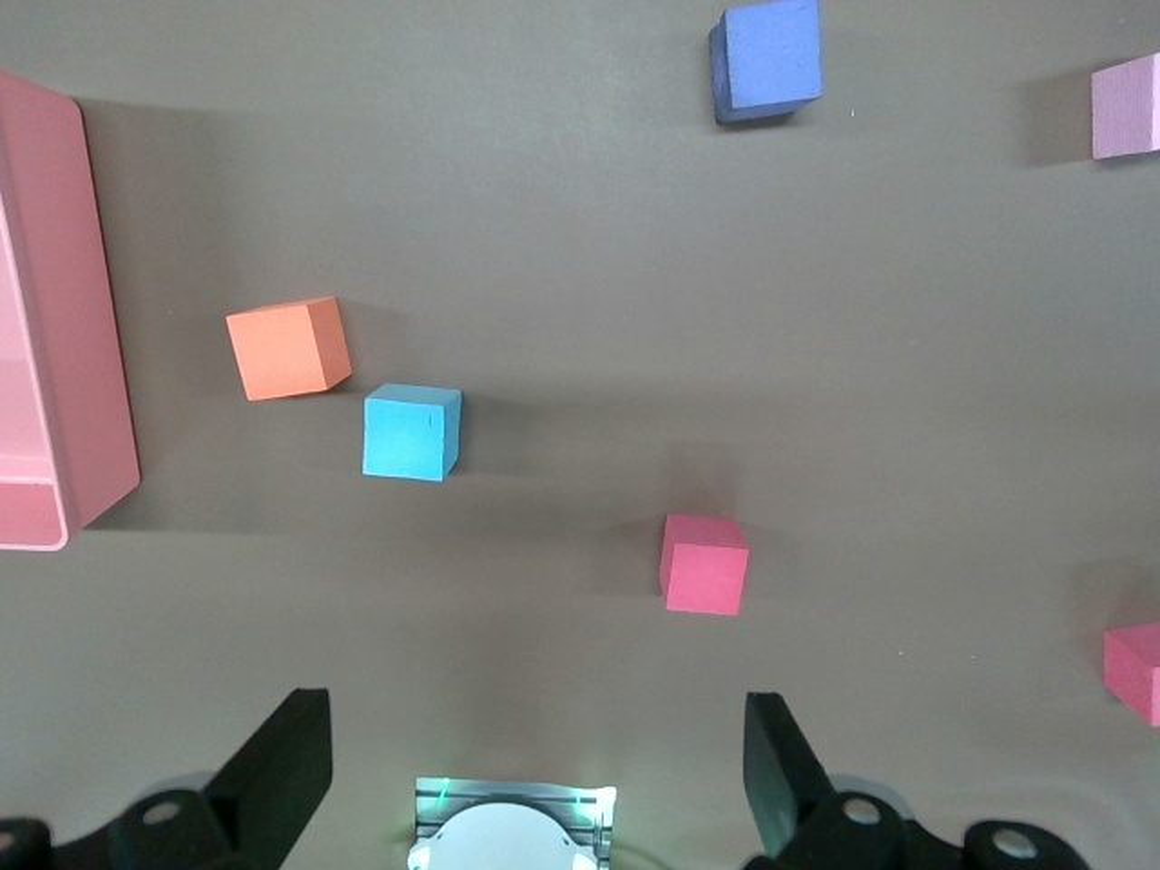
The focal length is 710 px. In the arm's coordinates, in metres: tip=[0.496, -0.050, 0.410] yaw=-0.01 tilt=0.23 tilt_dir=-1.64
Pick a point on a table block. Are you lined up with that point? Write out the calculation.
Table block: at (412, 421)
Where the gripper would land: (578, 354)
Error right in the picture ~ -0.119 m
Error up in the picture ~ -0.032 m
Picture right, in the arm's axes = (cos(yaw), sin(yaw)) = (cos(-0.01), sin(-0.01)) = (1.000, -0.010)
Picture up, in the arm's axes = (-sin(yaw), cos(yaw)) = (0.010, 1.000)
Move = error right * picture right + error up * picture up = -0.119 * (1.000, -0.010) + (-0.032) * (0.010, 1.000) = (-0.119, -0.031) m
Goal = tip + move = (0.496, -0.050) + (-0.119, -0.031) = (0.377, -0.081) m
Distance to move = sqrt((-0.119)**2 + (-0.031)**2) = 0.123 m
Lined up (within 0.02 m)? 0.123 >= 0.02, so no
